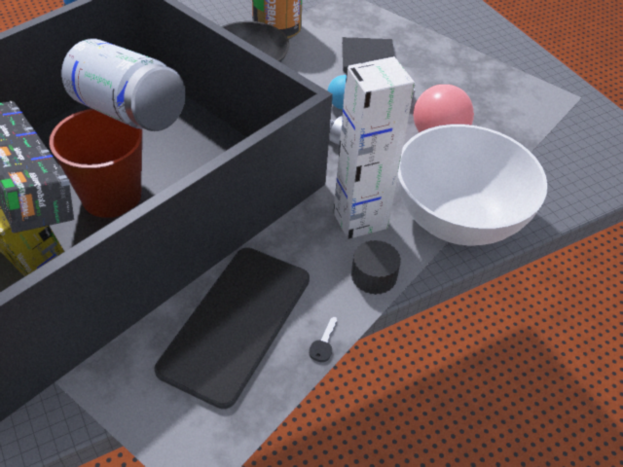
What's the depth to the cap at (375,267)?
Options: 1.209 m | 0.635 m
0.635 m
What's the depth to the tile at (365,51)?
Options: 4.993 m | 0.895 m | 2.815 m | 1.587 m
0.895 m
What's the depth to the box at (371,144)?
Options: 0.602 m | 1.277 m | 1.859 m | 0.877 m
0.602 m
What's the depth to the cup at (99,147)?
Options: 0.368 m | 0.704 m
0.704 m
